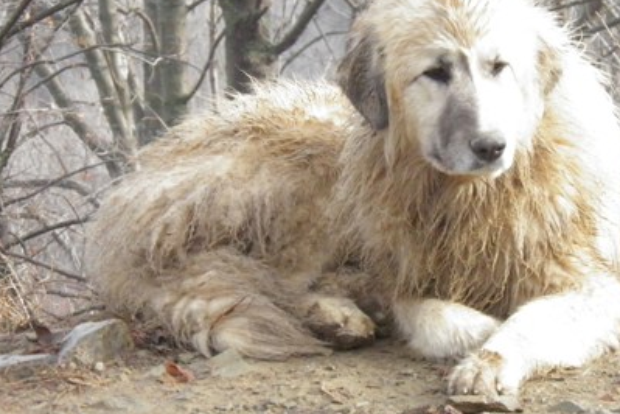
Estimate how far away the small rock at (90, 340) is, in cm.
492.6
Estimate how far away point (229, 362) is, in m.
4.781
